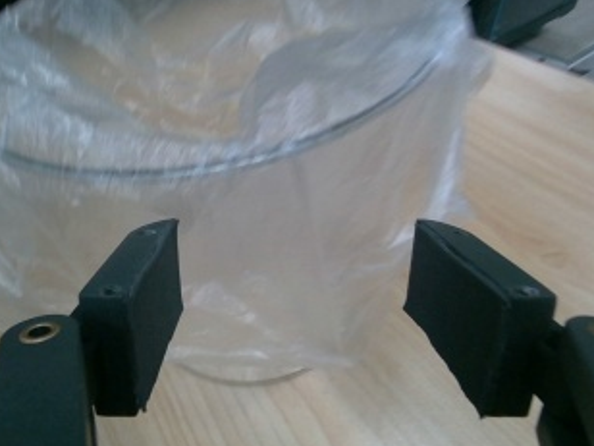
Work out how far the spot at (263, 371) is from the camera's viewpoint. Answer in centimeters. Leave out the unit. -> 22.0
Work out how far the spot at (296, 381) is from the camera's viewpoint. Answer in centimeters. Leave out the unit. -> 21.6
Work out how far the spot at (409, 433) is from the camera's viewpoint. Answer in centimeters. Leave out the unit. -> 20.0
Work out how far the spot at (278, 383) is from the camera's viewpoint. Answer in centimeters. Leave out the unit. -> 21.6
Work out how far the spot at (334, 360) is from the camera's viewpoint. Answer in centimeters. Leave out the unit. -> 22.3
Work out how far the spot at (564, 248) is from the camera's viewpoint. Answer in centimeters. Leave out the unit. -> 26.5
